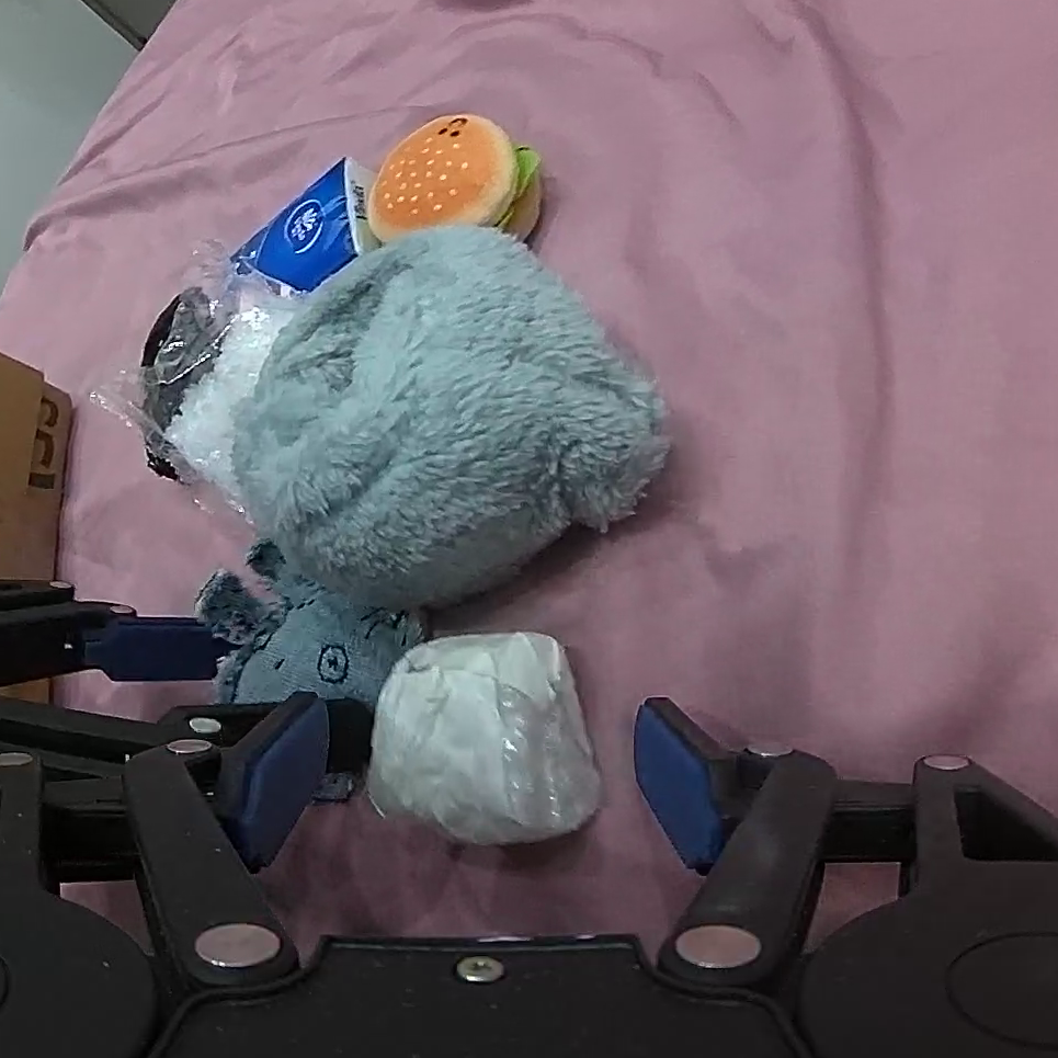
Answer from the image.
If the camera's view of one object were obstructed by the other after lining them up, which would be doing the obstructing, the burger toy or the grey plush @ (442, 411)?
The grey plush.
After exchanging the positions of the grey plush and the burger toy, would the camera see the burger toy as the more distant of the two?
No.
